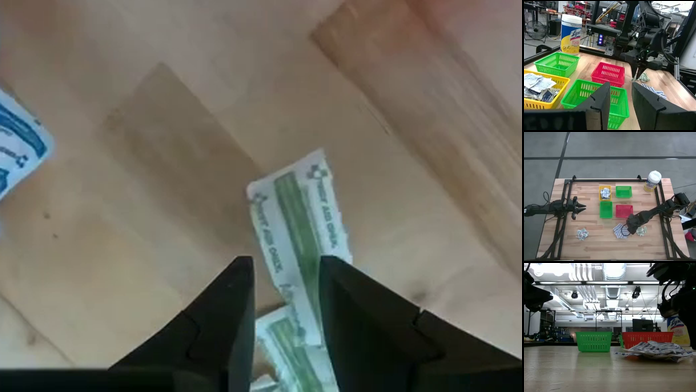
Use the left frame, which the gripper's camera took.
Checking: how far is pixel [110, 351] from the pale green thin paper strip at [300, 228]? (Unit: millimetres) 72 millimetres
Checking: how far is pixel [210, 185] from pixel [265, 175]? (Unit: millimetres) 15 millimetres
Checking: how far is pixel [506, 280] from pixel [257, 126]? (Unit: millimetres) 79 millimetres
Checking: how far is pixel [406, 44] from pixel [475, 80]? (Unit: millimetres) 19 millimetres
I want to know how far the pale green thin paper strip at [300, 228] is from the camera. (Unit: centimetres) 11.7 centimetres
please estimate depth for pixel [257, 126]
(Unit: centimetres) 11.0 centimetres
